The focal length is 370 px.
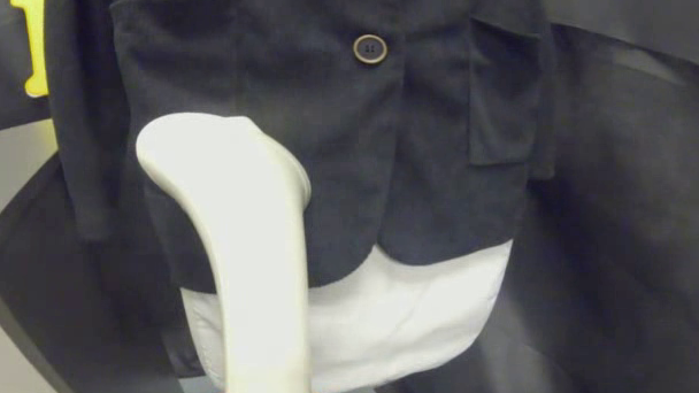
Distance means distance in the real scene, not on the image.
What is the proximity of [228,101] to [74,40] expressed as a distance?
0.433ft

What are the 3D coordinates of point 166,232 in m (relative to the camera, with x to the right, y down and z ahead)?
(-0.118, 0.025, 0.218)

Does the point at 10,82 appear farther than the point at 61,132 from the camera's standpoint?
Yes

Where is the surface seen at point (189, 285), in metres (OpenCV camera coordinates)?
(-0.111, 0.070, 0.234)

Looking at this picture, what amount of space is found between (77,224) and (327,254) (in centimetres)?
19.1

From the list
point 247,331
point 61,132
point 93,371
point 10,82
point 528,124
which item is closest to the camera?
point 247,331

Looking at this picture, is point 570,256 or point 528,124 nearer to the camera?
point 528,124

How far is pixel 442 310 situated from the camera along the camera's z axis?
32.4 centimetres

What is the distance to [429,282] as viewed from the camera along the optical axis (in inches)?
12.24

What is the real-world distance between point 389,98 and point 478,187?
116 mm

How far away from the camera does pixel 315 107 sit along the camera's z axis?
227 mm

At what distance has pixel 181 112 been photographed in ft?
0.64

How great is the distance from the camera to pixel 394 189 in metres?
0.27

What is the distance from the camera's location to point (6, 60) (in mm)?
416

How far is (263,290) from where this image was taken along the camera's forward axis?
121 mm

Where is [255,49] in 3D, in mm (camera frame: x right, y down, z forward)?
(-51, -103, 202)

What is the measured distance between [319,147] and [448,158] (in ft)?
0.35

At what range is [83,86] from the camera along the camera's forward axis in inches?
7.70

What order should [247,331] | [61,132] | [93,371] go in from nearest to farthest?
1. [247,331]
2. [61,132]
3. [93,371]

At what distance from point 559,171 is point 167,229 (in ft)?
2.16

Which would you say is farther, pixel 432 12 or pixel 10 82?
pixel 10 82

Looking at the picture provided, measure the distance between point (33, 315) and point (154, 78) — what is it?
18.3 centimetres

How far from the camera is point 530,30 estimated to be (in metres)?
0.27
